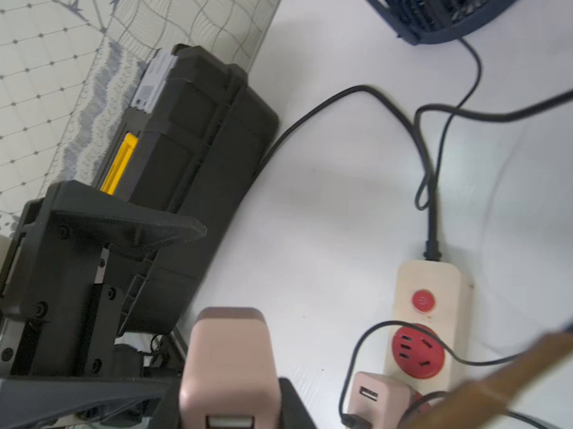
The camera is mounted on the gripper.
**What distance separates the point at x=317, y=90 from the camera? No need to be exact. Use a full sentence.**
From where the picture was taken, the point at x=317, y=90 is about 19 inches away.

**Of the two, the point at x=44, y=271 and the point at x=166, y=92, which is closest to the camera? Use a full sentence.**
Between the point at x=44, y=271 and the point at x=166, y=92, the one more in the foreground is the point at x=44, y=271.

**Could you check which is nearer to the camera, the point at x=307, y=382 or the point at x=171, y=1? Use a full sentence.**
Between the point at x=171, y=1 and the point at x=307, y=382, the nearer to the camera turns out to be the point at x=307, y=382.

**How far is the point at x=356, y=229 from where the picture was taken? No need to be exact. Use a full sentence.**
Measured from the camera, the point at x=356, y=229 is 14 inches away.

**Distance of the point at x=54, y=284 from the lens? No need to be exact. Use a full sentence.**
The camera is separated from the point at x=54, y=284 by 5 inches.

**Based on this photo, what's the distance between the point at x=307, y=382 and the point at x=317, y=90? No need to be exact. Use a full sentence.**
The point at x=307, y=382 and the point at x=317, y=90 are 15 inches apart.

